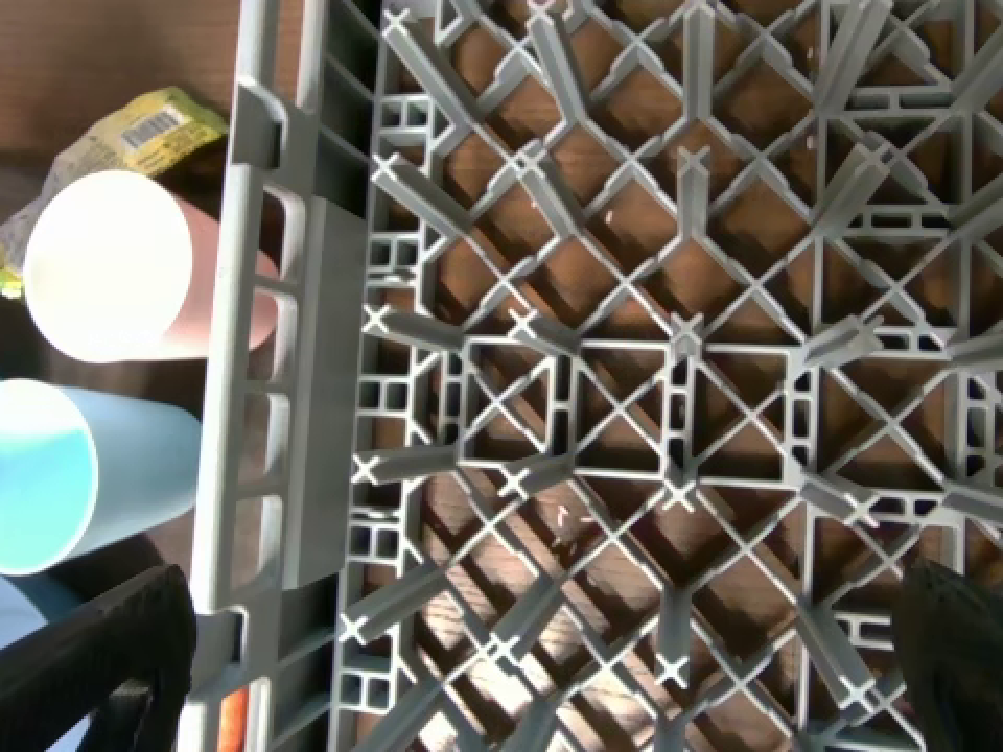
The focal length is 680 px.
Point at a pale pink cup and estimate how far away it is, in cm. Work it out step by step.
Position in the image: (122, 249)
Edge pixels: (121, 172), (121, 360)
Span in pixels = 360 - 172 = 188 px
Physical span ≈ 7.5 cm
Depth = focal length * physical span / span in pixels = 680 * 7.5 / 188 = 27.1 cm
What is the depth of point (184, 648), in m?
0.085
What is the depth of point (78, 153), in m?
0.334
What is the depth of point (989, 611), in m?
0.073
